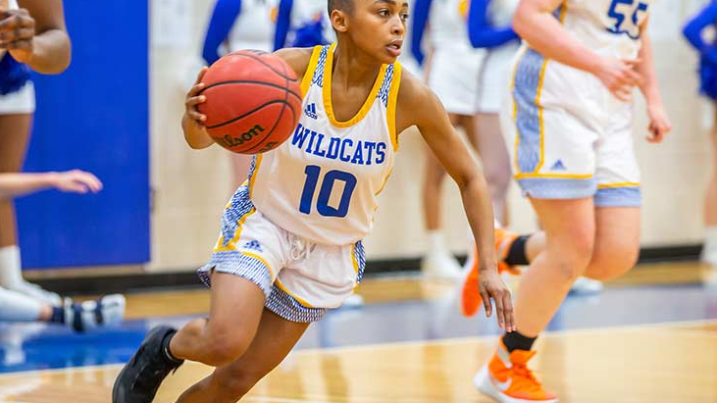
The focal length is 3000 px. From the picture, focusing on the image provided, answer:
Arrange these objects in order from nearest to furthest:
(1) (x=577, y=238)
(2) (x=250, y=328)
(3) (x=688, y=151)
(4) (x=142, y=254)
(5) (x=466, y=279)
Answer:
1. (2) (x=250, y=328)
2. (1) (x=577, y=238)
3. (5) (x=466, y=279)
4. (4) (x=142, y=254)
5. (3) (x=688, y=151)

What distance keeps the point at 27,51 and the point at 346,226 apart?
1.01 meters

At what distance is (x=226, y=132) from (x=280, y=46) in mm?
8786

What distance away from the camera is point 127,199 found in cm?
1766

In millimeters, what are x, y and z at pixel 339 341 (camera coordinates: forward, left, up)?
(13668, 85, -639)

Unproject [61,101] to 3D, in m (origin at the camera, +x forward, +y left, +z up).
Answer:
(17.13, 1.70, 0.57)

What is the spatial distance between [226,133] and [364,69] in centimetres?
91

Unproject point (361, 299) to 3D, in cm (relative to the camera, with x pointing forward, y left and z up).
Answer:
(1658, -2, -54)

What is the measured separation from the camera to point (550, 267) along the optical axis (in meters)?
10.1

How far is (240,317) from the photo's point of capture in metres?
7.31

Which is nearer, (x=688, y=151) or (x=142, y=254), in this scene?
(x=142, y=254)

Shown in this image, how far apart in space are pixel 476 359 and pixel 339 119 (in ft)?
15.6

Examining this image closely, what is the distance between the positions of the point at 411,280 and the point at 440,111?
454 inches

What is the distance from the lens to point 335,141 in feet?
25.5

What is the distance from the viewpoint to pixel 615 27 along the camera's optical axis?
10.3 metres

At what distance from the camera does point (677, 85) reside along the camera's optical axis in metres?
22.5

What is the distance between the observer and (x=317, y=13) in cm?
1630

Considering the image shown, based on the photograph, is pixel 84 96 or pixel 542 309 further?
pixel 84 96

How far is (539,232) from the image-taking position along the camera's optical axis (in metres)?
11.9

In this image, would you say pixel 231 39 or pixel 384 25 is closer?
pixel 384 25

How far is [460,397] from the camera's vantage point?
10570 mm

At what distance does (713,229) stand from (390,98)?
45.7ft

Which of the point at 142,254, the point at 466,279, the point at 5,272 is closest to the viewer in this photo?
the point at 466,279
